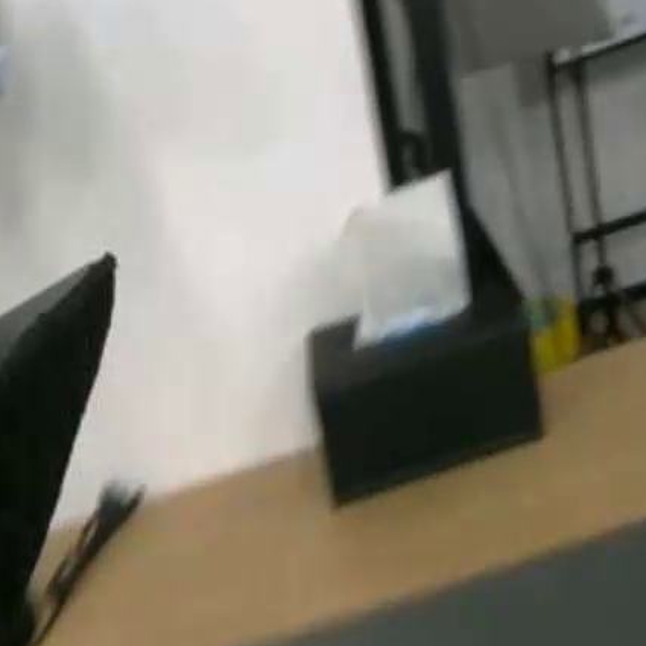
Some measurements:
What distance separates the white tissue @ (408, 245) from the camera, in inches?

26.6 inches from the camera.

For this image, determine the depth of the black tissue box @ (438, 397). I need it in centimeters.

65.8 centimeters, roughly.

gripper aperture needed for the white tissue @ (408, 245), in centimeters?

I'd estimate 9.8 centimeters.

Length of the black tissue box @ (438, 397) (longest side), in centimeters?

Probably 19.3 centimeters.

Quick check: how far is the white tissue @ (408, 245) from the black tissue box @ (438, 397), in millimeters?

~107 millimeters

